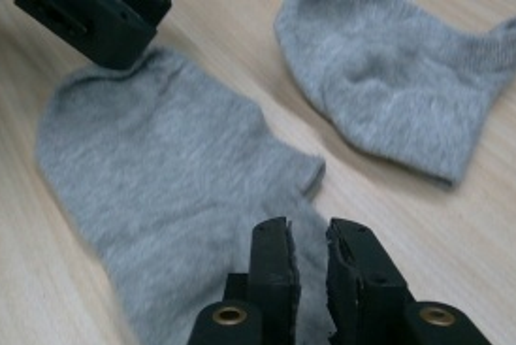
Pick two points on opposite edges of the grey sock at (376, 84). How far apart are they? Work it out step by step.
Actual span ≈ 7.8 cm
Endpoints: (293, 72), (492, 101)
Apparent span = √((492 − 293)² + (101 − 72)²) = 201 px
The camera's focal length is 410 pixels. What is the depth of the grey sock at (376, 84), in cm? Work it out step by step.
Distance = focal length × actual span / apparent span = 410 × 7.8 / 201 = 15.9 cm
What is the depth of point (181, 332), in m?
0.12
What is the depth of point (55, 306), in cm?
13.0
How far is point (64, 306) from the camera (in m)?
0.13
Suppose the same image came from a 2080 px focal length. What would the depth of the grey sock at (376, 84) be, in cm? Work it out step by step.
Distance = focal length × actual span / apparent span = 2080 × 7.8 / 201 = 80.7 cm
